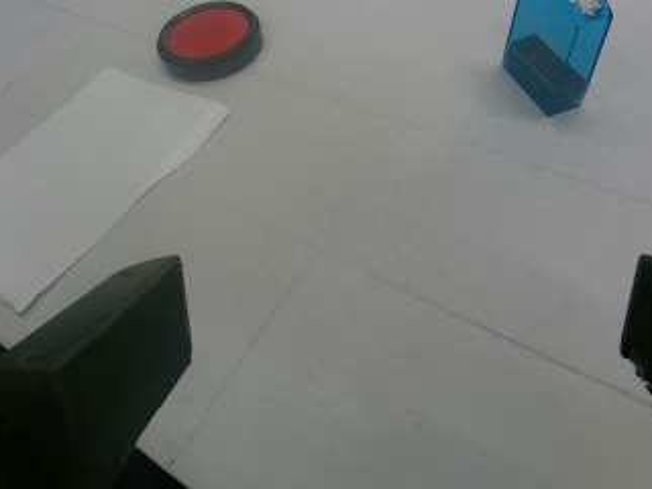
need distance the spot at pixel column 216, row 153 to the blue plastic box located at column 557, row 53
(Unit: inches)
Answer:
7.4
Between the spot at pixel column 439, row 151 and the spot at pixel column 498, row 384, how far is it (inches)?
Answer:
4.8
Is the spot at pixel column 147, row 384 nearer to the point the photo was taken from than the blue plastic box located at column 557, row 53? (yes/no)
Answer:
yes
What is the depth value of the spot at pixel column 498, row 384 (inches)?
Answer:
6.6
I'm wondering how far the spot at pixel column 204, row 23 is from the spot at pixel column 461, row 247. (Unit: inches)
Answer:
9.2
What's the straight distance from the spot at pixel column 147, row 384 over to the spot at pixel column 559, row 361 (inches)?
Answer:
6.0
